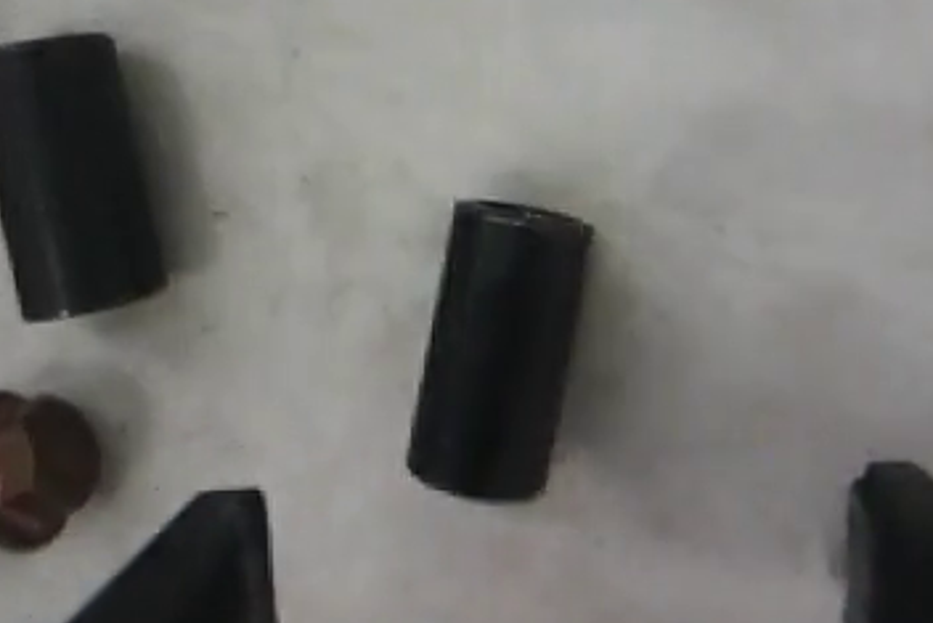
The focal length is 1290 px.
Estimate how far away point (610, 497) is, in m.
0.165
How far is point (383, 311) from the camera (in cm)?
16.6
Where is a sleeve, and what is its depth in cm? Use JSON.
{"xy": [502, 351], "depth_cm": 15.0}
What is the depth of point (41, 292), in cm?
15.6
